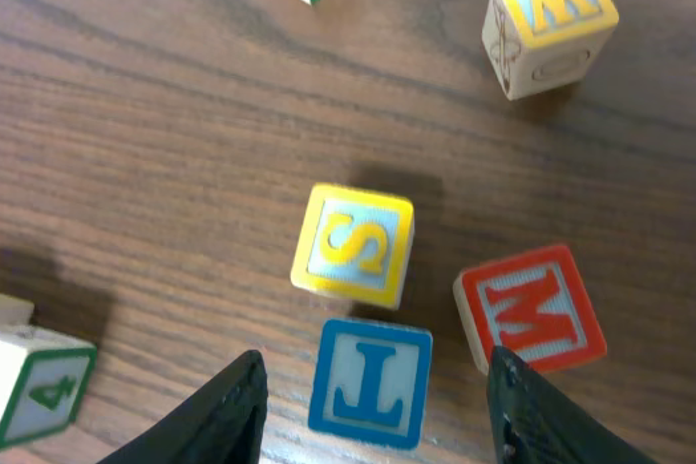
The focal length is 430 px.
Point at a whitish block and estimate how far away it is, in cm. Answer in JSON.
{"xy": [549, 28], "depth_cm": 12.9}
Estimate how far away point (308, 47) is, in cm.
17.2
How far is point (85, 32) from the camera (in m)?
0.186
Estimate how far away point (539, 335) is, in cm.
11.0
